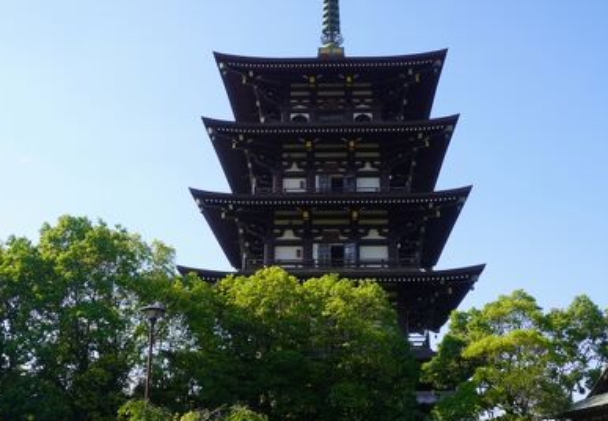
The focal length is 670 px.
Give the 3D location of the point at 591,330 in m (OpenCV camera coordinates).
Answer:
(15.51, 6.47, 35.16)

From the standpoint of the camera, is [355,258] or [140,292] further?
[355,258]

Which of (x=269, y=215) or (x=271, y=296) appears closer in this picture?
(x=271, y=296)

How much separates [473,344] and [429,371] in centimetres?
195

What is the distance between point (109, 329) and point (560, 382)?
16.3 metres

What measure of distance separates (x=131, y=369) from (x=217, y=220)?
32.8ft

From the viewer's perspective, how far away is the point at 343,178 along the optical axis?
29729 millimetres

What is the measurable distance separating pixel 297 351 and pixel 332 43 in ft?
66.9

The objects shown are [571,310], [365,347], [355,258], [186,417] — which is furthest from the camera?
[571,310]

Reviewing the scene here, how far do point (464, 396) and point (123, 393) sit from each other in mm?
11198

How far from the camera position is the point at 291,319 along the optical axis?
21485mm

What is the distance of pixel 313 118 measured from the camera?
3131 cm

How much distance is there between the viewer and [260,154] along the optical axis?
3041cm

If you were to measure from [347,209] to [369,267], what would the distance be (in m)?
2.60

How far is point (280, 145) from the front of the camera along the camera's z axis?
30.1 metres

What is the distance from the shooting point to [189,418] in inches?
572

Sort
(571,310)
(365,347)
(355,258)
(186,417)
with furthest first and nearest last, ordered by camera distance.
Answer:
(571,310) → (355,258) → (365,347) → (186,417)

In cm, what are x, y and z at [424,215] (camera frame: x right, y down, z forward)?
(511, 24, 2801)

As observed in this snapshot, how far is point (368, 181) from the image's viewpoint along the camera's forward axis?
29.8 meters

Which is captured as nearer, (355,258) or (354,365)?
(354,365)

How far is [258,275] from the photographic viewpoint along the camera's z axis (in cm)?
2265

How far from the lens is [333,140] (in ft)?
97.5

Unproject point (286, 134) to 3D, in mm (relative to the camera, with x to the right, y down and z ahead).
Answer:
(-732, -3289, 29230)
